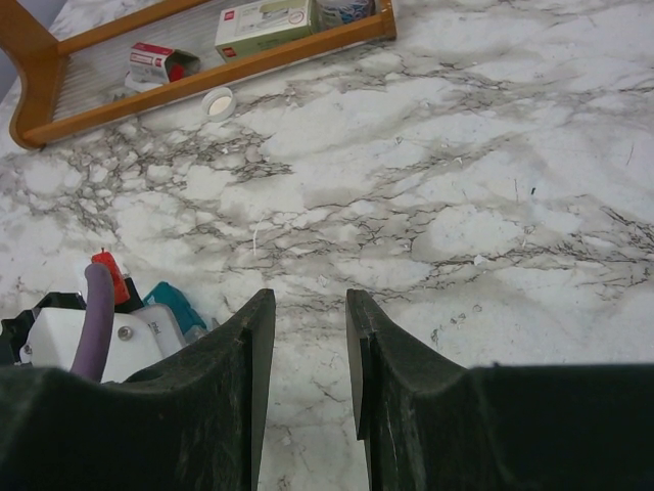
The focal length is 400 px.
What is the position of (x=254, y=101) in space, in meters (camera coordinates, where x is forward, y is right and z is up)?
(0.442, -0.081, 0.160)

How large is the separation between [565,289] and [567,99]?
16.4 centimetres

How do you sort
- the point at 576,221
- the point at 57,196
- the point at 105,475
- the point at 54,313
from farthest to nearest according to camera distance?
the point at 57,196
the point at 576,221
the point at 54,313
the point at 105,475

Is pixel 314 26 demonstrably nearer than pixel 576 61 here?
No

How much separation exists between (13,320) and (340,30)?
0.365 meters

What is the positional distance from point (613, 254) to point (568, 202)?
4.8 cm

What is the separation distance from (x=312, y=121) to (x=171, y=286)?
0.685 feet

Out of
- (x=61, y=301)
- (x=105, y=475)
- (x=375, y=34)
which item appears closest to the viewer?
(x=105, y=475)

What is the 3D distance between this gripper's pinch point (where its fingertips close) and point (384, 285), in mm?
172

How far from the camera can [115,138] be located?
49.4cm

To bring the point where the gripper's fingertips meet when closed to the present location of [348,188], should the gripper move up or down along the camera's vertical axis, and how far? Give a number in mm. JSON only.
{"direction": "up", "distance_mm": 70}

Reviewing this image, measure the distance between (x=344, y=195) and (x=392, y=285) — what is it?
3.74 inches

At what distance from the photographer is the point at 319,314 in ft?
1.054

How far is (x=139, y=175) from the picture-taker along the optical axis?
453 millimetres

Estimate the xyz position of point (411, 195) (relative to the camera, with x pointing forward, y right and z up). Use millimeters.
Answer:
(337, 69, 43)

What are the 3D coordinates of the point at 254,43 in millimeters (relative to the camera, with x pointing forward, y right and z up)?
(433, -80, 221)

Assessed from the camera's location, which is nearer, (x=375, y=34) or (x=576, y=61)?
(x=576, y=61)

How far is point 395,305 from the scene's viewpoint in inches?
12.01

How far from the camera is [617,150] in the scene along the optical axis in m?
0.299

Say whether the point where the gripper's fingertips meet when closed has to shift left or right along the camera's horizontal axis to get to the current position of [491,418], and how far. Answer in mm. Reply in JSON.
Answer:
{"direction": "right", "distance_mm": 20}

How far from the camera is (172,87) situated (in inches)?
17.68

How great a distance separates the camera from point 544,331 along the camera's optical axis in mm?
267

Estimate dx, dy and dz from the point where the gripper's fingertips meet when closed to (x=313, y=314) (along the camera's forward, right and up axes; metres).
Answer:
(0.174, -0.006, -0.035)

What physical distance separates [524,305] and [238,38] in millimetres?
387

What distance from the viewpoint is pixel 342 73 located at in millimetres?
418

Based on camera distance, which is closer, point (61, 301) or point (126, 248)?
point (61, 301)

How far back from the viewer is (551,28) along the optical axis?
1.183 ft
